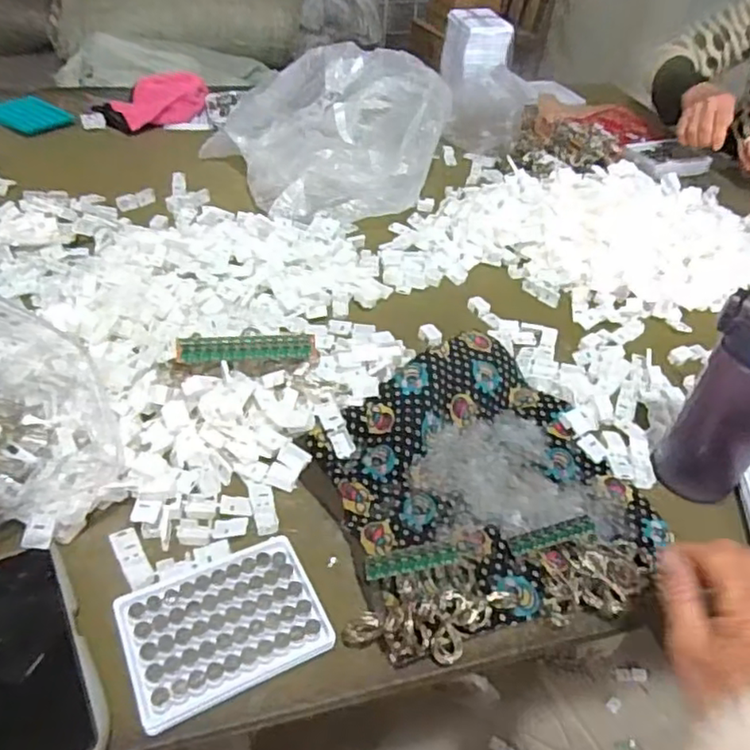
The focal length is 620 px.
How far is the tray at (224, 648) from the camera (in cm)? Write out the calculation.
Edge pixels: (128, 671), (310, 582)
Real span ≈ 14.2 cm
Span in pixels = √((310 - 128)² + (671 - 582)²) = 203 px
Depth = focal length × real span / span in pixels = 620 × 14.2 / 203 = 43.4 cm
